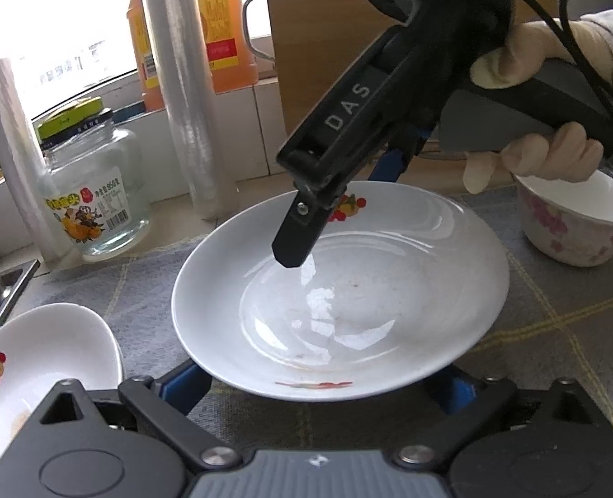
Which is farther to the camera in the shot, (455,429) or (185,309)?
(185,309)

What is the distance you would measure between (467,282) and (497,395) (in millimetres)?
79

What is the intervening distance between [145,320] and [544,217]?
0.895 ft

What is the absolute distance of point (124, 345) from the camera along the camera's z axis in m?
0.19

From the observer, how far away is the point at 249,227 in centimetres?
21.4

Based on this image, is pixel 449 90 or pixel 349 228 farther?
pixel 349 228

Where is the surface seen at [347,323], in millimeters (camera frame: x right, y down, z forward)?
(21, 37, 167)

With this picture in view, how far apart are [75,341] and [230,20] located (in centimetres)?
33.3

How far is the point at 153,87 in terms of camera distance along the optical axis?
0.32 meters

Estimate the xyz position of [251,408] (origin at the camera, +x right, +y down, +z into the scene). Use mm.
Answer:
(-27, 76, 146)

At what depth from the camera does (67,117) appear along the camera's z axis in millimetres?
227

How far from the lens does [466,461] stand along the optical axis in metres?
0.05

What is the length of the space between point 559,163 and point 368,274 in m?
0.12

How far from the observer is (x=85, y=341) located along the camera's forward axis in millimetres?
158

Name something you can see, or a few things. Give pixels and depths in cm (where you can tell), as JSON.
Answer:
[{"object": "grey mat", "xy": [571, 316], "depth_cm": 15.6}, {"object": "white plate", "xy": [366, 297], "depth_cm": 17.8}, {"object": "flowered bowl", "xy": [575, 226], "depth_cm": 15.9}, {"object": "glass jar", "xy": [95, 189]}]

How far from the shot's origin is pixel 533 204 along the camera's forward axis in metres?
0.18

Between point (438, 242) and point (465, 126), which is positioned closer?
point (465, 126)

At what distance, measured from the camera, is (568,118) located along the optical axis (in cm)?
11.6
